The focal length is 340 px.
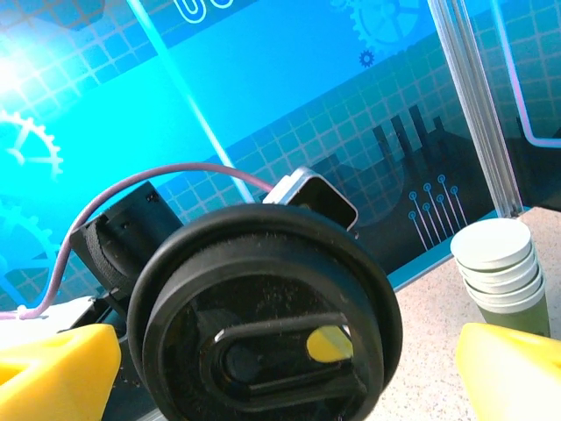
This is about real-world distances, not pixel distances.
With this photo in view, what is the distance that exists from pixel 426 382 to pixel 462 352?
47.8 cm

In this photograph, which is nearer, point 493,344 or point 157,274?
point 493,344

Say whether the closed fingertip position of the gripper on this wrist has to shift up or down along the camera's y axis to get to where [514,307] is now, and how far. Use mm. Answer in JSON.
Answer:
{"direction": "down", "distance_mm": 78}

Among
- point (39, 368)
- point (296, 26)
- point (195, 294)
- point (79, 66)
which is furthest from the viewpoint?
point (296, 26)

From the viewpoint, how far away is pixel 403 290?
68.5cm

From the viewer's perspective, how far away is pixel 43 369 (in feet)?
0.219

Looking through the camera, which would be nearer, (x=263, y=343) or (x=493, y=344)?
(x=493, y=344)

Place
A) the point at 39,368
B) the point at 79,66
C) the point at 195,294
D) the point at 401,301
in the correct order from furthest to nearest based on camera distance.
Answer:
1. the point at 401,301
2. the point at 79,66
3. the point at 195,294
4. the point at 39,368

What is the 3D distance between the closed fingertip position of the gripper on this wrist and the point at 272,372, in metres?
0.022

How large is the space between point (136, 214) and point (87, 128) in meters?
0.450

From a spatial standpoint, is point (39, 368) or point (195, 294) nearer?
point (39, 368)

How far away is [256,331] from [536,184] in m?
0.794

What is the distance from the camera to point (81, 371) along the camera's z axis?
78mm

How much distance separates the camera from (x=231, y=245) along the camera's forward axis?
101 mm

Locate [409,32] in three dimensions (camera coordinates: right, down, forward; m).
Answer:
(0.245, -0.348, 0.651)

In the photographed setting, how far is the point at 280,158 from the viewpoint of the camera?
66.1cm

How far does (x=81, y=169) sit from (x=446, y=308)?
0.679 meters

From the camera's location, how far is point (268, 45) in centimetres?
60.8

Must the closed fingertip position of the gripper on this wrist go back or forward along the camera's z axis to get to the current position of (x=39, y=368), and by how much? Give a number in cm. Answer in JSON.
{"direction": "back", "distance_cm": 2.6}

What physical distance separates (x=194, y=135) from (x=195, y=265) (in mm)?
558

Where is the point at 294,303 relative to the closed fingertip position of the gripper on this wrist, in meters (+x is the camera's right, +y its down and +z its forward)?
(0.002, -0.009, 0.006)

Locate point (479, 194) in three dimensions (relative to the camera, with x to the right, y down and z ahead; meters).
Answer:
(0.448, -0.045, 0.771)

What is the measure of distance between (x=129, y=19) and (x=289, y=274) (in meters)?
0.621

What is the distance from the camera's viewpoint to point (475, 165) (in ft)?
2.462

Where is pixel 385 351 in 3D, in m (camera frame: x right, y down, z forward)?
(0.033, 0.043, 0.107)

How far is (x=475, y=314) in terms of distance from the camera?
55.3 cm

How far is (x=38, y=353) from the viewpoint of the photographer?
0.239 feet
